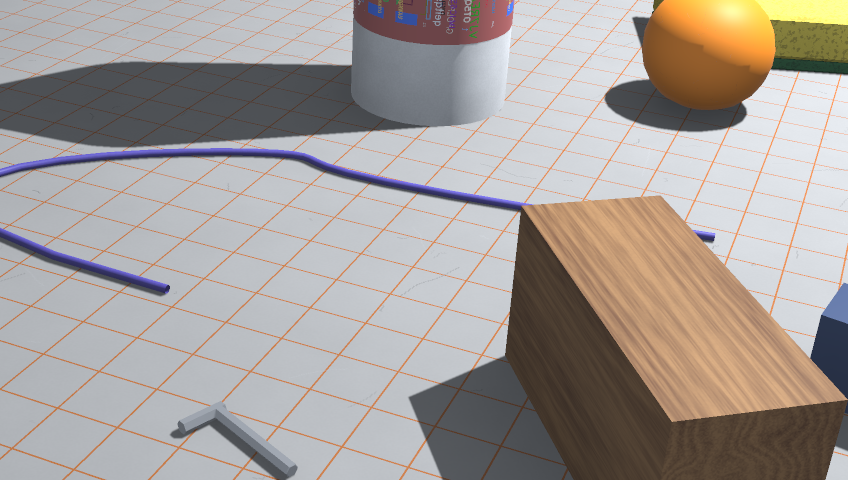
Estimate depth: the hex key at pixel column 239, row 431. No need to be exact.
0.36 meters
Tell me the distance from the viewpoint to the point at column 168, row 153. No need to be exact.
0.53 meters
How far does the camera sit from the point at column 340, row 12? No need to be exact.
0.70 meters
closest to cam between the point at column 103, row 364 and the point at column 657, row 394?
the point at column 657, row 394
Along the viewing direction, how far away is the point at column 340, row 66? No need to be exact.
0.63 meters
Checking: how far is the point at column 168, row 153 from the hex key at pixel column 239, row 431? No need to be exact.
0.20 meters
